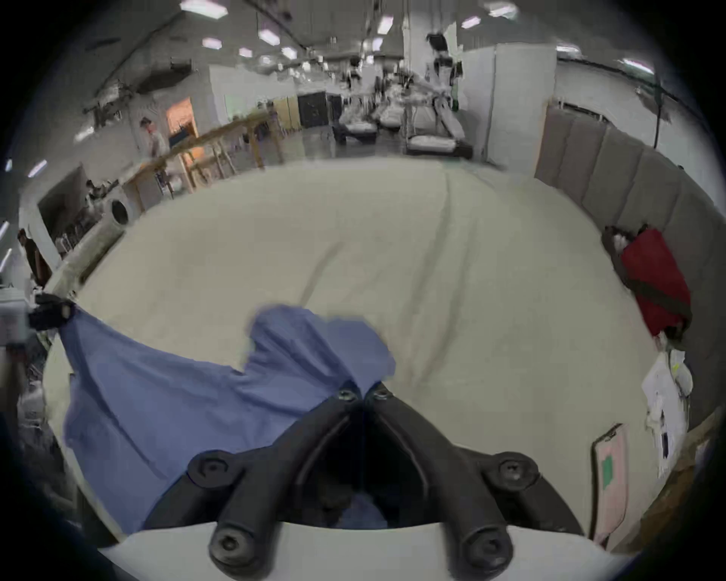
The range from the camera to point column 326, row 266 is 0.297 m.
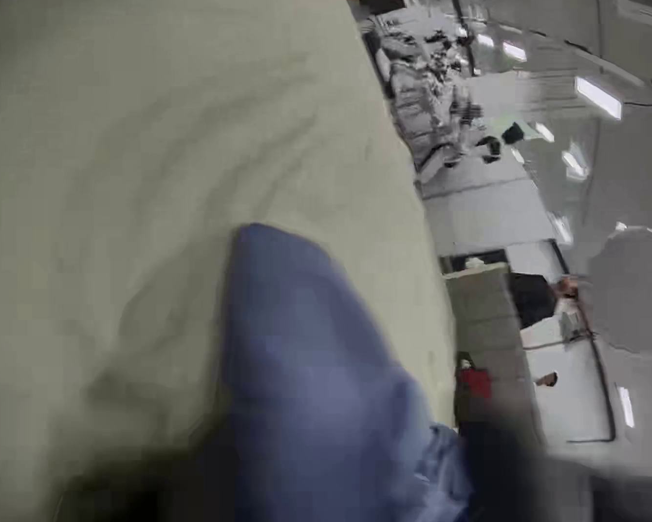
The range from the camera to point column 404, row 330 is 0.342 m.
